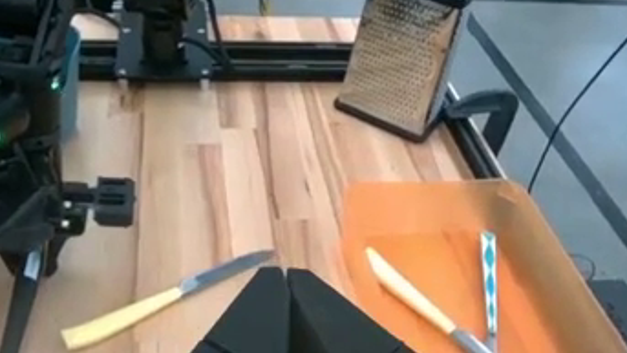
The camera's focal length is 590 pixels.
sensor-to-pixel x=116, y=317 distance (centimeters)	49.8
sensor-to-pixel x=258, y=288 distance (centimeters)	9.3
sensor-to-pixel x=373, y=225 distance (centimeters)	62.1
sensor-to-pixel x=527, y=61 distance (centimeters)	278.3
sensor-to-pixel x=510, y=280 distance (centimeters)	61.2
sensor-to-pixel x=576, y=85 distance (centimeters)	269.0
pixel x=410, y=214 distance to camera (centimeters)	62.4
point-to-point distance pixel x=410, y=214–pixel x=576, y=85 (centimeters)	233.8
